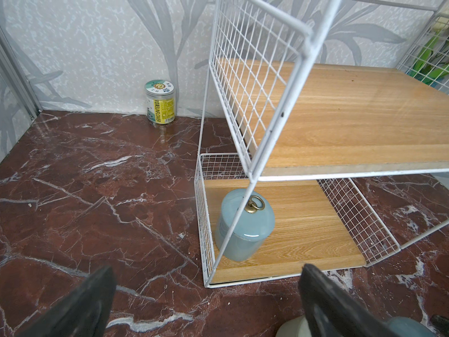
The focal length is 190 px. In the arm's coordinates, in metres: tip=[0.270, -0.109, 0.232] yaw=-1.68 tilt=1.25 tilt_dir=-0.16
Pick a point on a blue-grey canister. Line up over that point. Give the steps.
Blue-grey canister: pixel (255, 226)
Spot straight below the gripper: (181, 331)
Offset right in the picture ~ 0.087 m
Offset up in the picture ~ 0.098 m
Picture right, in the arm's axes = (cos(yaw), sin(yaw)) = (cos(-1.68), sin(-1.68)) = (-0.109, -0.994)
Picture up, in the arm's axes = (-sin(yaw), cos(yaw)) = (0.994, -0.109)
Move = offset right * picture right + offset up * picture up = 0.087 * (-0.109, -0.994) + 0.098 * (0.994, -0.109) = (0.088, -0.097) m
New position = tip + move = (0.270, -0.109) + (0.088, -0.097) = (0.358, -0.206) m
Distance to move = sqrt(0.088**2 + (-0.097)**2) = 0.131 m
Lined up before moving (within 0.02 m)? 0.131 >= 0.02, so no
